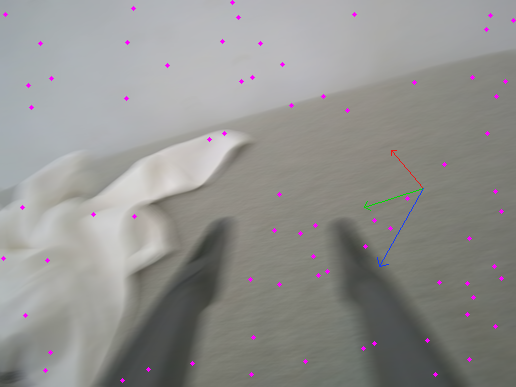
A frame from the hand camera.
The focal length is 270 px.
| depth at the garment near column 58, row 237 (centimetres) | 24.8 |
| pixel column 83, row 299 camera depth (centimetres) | 21.5 |
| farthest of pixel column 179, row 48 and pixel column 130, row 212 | pixel column 179, row 48 |
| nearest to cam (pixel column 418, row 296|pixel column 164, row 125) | pixel column 418, row 296 |
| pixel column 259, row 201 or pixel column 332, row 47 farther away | pixel column 332, row 47 |
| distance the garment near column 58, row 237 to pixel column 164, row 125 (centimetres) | 36.9 |
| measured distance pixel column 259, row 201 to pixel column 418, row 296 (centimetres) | 14.6 |
